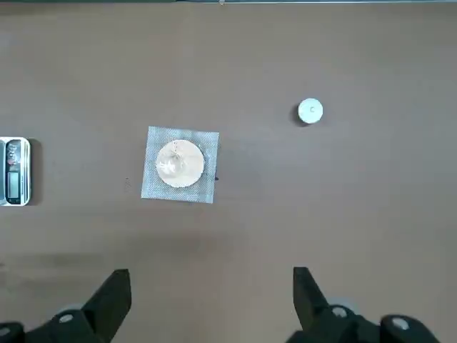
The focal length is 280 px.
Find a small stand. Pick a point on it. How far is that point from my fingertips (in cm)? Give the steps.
Where the fingertips would meet: at (214, 269), depth ≈ 15.6 cm
Small stand: at (181, 163), depth ≈ 48.0 cm
Ahead = object depth − fingertip depth = 48.0 − 15.6 = 32.4 cm
Right of the fingertips ≈ -7.5 cm
Down from the fingertips ≈ -7.1 cm
Distance = √(ahead² + right² + down²) = √(32.4² + (-7.5)² + (-7.1)²) = 34.0 cm
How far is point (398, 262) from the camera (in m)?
0.616
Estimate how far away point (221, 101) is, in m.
0.617
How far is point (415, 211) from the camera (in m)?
0.616
